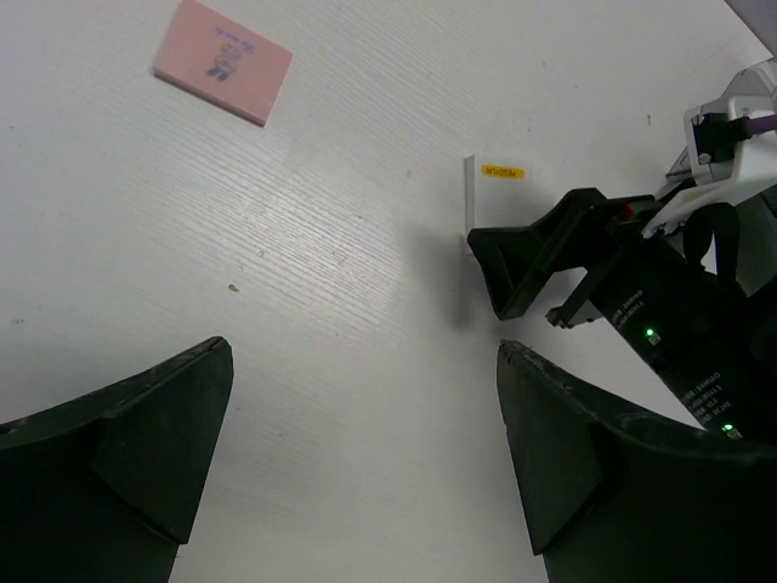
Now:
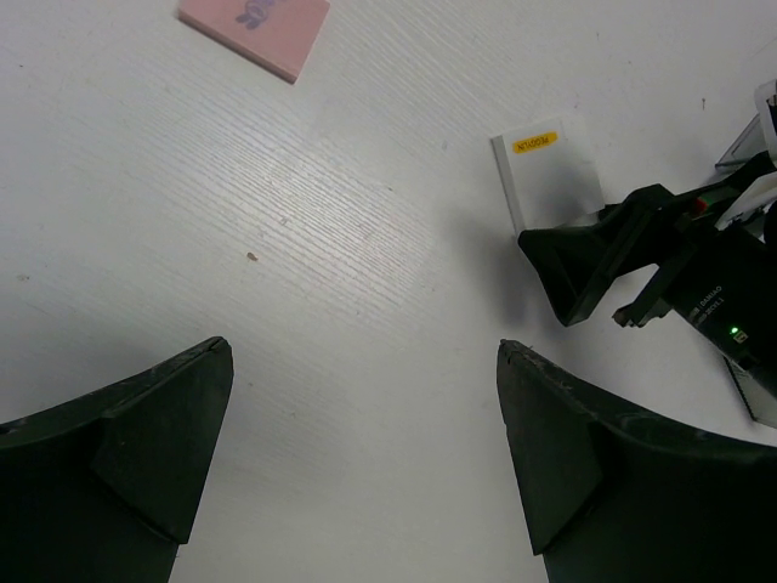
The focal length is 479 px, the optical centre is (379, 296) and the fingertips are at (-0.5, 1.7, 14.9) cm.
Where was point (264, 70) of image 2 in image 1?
[235, 116]
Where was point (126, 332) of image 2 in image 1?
[118, 366]
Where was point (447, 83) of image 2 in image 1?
[407, 116]
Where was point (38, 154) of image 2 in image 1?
[29, 206]
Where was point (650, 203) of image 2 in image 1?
[583, 202]
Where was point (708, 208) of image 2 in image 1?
[635, 215]
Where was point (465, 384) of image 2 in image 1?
[442, 396]
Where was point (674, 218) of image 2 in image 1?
[605, 220]
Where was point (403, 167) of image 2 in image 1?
[371, 195]
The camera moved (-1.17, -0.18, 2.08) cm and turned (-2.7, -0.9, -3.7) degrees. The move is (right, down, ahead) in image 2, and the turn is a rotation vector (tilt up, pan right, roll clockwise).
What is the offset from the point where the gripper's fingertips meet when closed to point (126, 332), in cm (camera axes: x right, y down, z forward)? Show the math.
In image 1: (118, 366)
Lens distortion: small
With the camera's turn undone = (118, 366) rotated by (2.7, 0.9, 3.7) degrees = (126, 326)
Shift in y = 326 - 332 = -6 px, too small to triangulate
Estimated depth ~ 27.2 cm
Right of the camera = (x - centre x) * depth / focal length = (126 - 379) * 27.2 / 479 = -14.4 cm
Down from the camera = (y - centre y) * depth / focal length = (332 - 296) * 27.2 / 479 = 2.0 cm
Offset = (right, down, depth) - fingertips = (-14.4, 2.0, 27.2) - (-0.5, 1.7, 14.9) = (-13.9, 0.3, 12.3) cm
Between the fingers? no
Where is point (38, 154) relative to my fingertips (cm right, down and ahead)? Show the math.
In image 1: (29, 206)
Lens distortion: small
With the camera's turn undone = (29, 206) rotated by (2.7, 0.9, 3.7) degrees = (44, 161)
Shift in y = 161 - 154 = 7 px, too small to triangulate
Estimated depth ~ 25.3 cm
Right of the camera ~ -18.3 cm
Down from the camera ~ -7.6 cm
Offset = (right, down, depth) - fingertips = (-18.3, -7.6, 25.3) - (-0.5, 1.7, 14.9) = (-17.8, -9.3, 10.4) cm
Between the fingers? no
